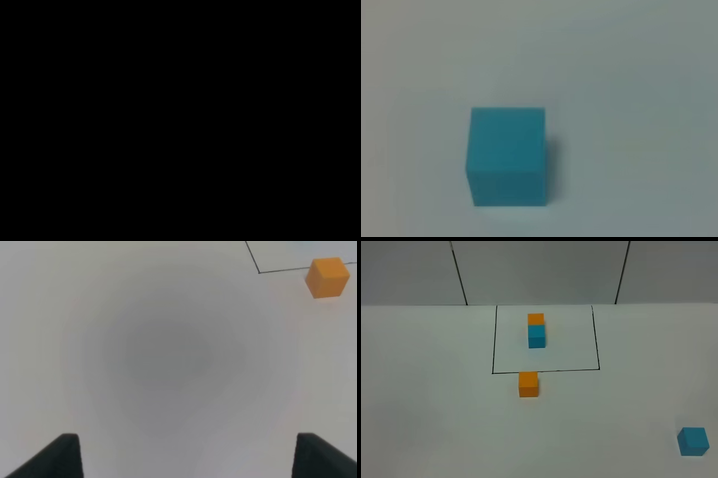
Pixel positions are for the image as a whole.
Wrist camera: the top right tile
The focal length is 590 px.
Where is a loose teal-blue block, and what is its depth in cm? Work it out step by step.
Pixel: (507, 156)
Endpoints: (508, 107), (508, 205)
Size in the image = 205 − 107 = 98 px
Actual size ≈ 5.8 cm
Depth = focal length × actual size ÷ size in the image = 590 × 5.8 ÷ 98 = 34.9 cm
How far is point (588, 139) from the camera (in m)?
0.39
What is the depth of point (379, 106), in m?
0.40
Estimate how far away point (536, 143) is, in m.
0.33
